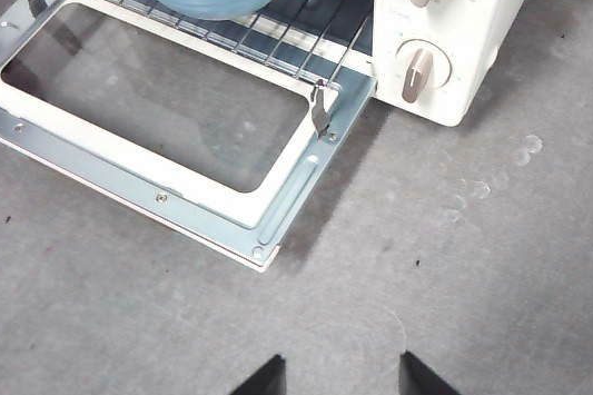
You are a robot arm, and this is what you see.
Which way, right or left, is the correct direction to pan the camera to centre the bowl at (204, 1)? Left
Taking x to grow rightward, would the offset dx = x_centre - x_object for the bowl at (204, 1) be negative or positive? Positive
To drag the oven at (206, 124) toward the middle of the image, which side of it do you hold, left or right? Right
